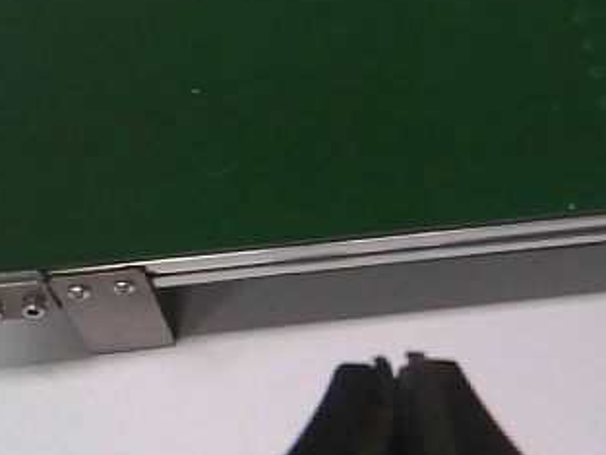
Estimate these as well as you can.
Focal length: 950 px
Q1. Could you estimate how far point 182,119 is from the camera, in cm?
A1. approximately 37.7 centimetres

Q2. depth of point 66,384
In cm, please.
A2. approximately 40.1 centimetres

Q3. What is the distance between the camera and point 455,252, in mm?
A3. approximately 354 millimetres

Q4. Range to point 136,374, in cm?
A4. approximately 40.1 centimetres

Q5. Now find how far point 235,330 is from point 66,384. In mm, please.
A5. approximately 70 millimetres

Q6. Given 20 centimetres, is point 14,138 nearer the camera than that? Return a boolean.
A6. false

